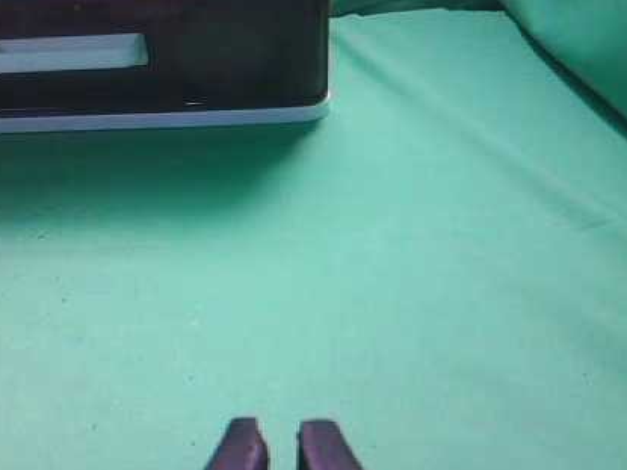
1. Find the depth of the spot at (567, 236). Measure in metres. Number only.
0.378
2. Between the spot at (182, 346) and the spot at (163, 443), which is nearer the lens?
spot at (163, 443)
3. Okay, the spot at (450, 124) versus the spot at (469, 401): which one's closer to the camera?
spot at (469, 401)
